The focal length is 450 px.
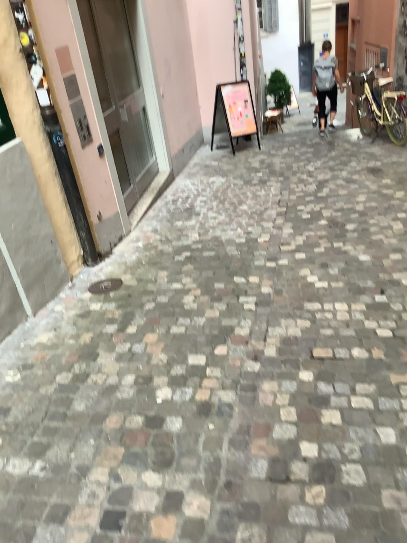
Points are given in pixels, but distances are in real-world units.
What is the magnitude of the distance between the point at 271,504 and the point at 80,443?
82cm

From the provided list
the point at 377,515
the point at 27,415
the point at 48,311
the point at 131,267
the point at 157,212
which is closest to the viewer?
the point at 377,515

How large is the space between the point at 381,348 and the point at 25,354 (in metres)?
1.96

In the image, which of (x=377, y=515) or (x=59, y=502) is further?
(x=59, y=502)

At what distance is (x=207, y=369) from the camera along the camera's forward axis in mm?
2314

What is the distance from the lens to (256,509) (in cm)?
157

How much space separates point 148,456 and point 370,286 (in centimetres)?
185

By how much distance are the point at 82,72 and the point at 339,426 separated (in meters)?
3.29

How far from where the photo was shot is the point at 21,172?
296 cm

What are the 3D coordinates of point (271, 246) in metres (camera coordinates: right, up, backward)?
(0.58, 0.16, -3.76)

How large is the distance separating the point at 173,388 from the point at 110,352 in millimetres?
512

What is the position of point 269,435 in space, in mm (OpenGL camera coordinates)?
(278, -704, -1871)

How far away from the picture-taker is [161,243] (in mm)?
4059

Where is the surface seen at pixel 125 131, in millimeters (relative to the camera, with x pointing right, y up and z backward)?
(-819, 1417, -4750)

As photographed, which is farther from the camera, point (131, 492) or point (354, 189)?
point (354, 189)

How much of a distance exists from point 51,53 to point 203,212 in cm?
212

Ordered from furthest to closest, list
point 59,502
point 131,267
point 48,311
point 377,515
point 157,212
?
point 157,212, point 131,267, point 48,311, point 59,502, point 377,515

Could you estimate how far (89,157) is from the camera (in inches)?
151

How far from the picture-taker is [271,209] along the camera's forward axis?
468cm

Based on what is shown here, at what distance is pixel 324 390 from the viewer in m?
2.09

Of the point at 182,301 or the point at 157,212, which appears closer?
the point at 182,301

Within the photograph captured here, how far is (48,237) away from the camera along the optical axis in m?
3.27

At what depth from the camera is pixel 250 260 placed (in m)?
3.52
